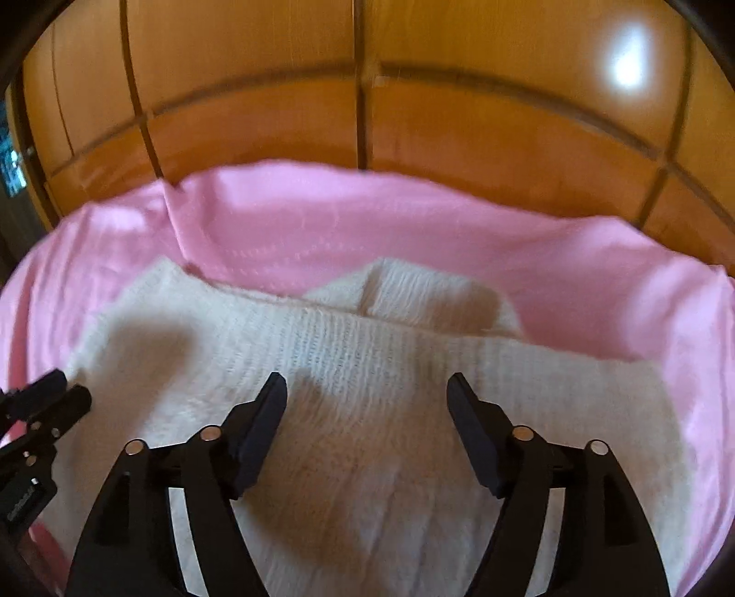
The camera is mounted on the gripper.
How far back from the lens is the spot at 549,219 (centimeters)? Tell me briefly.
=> The spot at 549,219 lies at roughly 24.2 centimeters from the camera.
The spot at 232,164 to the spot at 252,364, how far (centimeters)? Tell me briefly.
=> Going straight from the spot at 232,164 to the spot at 252,364 covers 35.9 centimeters.
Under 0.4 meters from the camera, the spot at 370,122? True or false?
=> true
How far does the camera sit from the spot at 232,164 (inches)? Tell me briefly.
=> The spot at 232,164 is at a depth of 13.9 inches.
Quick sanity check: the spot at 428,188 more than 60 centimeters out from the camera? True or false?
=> false
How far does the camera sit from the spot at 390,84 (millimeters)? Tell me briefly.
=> The distance between the lens and the spot at 390,84 is 238 millimeters.
